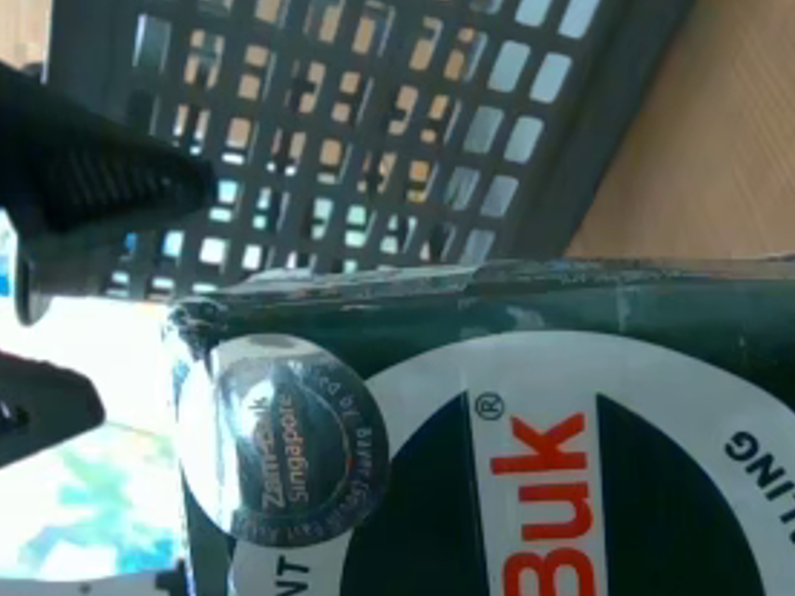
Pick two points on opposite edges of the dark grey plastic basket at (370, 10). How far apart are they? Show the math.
True size ≈ 28.1 cm
Edge pixels: (47, 67), (652, 67)
Size in pixels = 652 - 47 = 605 px
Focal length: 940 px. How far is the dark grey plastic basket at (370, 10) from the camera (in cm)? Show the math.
Depth = focal length × true size / size in pixels = 940 × 28.1 / 605 = 43.7 cm
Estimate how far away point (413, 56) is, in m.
0.45
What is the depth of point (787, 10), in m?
0.37
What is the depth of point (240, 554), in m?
0.07
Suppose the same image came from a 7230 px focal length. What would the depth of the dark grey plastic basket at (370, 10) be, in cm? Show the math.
Depth = focal length × true size / size in pixels = 7230 × 28.1 / 605 = 335.8 cm
